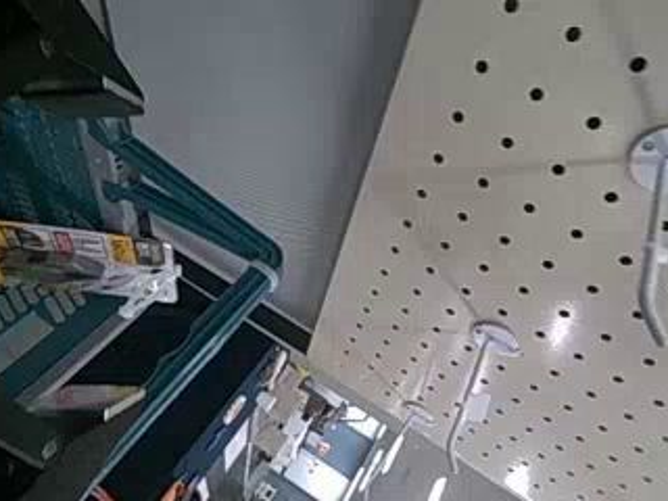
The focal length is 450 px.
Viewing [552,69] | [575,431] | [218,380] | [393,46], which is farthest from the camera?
[218,380]

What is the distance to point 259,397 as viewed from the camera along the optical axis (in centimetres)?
199.6

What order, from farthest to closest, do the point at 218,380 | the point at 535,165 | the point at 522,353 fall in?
the point at 218,380 → the point at 522,353 → the point at 535,165

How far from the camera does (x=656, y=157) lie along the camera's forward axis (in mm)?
195

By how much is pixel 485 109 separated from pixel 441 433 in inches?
14.25

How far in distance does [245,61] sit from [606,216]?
257 millimetres

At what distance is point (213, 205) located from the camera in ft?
0.758

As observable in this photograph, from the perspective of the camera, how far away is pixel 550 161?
225mm

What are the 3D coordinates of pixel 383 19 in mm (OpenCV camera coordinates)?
(28, -131, 257)

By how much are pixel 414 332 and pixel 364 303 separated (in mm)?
49

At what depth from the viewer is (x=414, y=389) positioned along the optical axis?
43.9 centimetres

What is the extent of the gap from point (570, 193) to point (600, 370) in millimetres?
141

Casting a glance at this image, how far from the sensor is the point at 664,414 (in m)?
0.290

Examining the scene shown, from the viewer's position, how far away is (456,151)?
0.250 m

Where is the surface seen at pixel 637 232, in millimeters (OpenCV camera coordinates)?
(154, -9, 223)

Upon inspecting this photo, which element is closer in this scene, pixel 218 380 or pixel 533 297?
pixel 533 297

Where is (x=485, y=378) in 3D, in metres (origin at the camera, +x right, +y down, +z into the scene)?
(0.126, 0.107, 0.370)

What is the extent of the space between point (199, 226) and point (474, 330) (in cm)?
21.0

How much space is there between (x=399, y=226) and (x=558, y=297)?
0.362 ft

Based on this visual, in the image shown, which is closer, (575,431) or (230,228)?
(230,228)

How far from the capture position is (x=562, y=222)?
0.242 meters

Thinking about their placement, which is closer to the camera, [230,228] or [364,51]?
[230,228]

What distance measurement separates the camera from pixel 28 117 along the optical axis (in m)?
0.269
